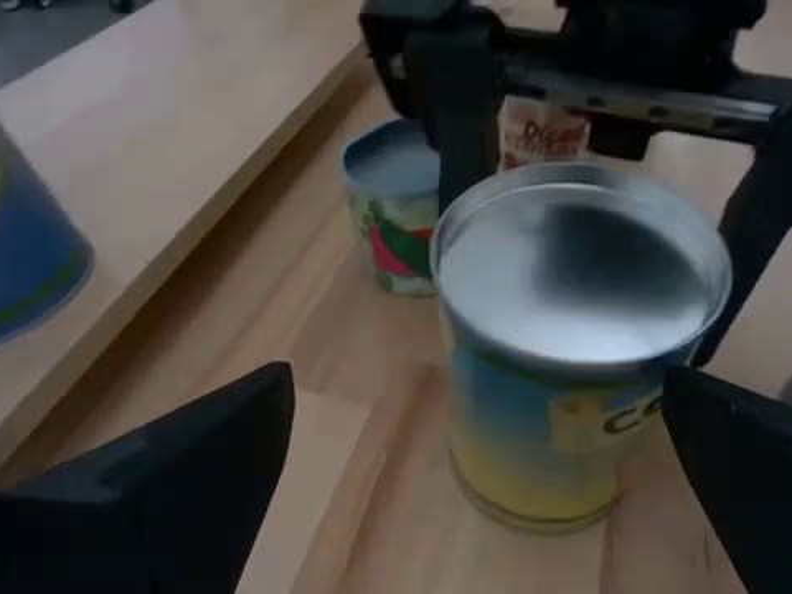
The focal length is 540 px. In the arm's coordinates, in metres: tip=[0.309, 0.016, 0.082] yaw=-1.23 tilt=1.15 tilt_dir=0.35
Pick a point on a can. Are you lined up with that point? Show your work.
Can: pixel (583, 266)
Where the gripper would land if lowered straight down: (486, 564)
Gap right in the picture ≈ 0.024 m
Gap up in the picture ≈ 0.033 m
Picture right, in the arm's axes = (cos(yaw), sin(yaw)) = (cos(-1.23), sin(-1.23)) = (0.334, -0.942)
Picture up, in the arm's axes = (-sin(yaw), cos(yaw)) = (0.942, 0.334)
Move = gap right × picture right + gap up × picture up = 0.024 × (0.334, -0.942) + 0.033 × (0.942, 0.334) = (0.039, -0.012) m
Goal = tip + move = (0.309, 0.016) + (0.039, -0.012) = (0.348, 0.004) m
Distance to move = √(0.039² + (-0.012)²) = 0.041 m
Lined up (within 0.02 m)? 0.041 ≥ 0.02, so no
